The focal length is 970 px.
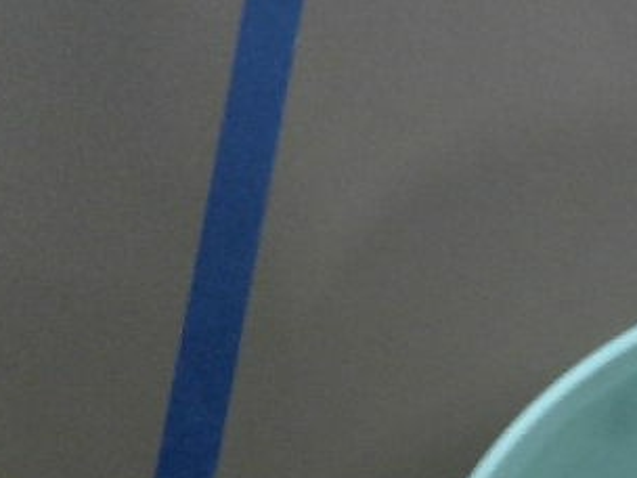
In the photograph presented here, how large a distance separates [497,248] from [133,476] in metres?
0.071

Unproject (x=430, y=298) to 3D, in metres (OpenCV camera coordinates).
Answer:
(0.019, 0.010, 0.161)

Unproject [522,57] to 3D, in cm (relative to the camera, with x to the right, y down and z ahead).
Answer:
(3.4, -3.0, 16.1)

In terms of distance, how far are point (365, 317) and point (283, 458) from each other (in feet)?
0.088

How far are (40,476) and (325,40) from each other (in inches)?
3.41

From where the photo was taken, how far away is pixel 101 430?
0.547 ft

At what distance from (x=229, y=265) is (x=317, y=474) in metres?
0.038

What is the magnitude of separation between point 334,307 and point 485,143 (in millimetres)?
37

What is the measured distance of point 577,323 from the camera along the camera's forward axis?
157 mm

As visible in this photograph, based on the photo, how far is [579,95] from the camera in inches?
6.27

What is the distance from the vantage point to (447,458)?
0.520 ft

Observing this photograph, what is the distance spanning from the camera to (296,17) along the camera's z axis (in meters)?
0.167

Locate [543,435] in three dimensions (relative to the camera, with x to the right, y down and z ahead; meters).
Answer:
(0.036, 0.031, 0.151)

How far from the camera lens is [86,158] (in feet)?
0.558

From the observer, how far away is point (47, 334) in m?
0.169

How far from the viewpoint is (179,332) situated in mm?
166

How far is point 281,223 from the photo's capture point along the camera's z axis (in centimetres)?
16.5

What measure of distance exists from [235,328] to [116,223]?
0.027 m
